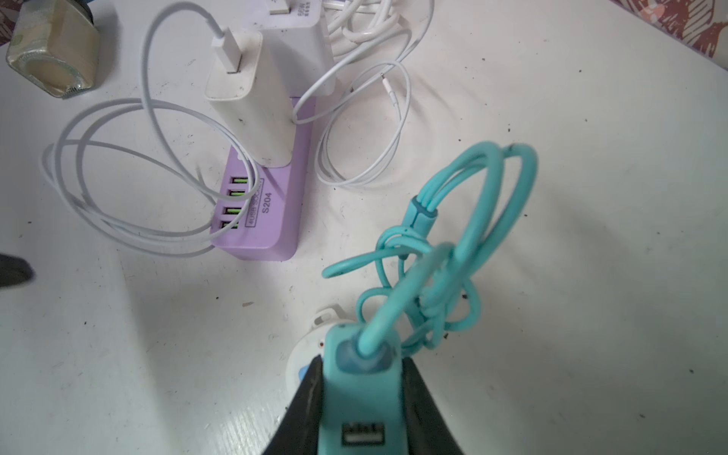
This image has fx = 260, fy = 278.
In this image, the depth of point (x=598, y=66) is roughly 22.4 cm.
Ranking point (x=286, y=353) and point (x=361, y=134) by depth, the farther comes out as point (x=361, y=134).
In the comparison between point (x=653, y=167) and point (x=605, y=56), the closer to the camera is point (x=653, y=167).
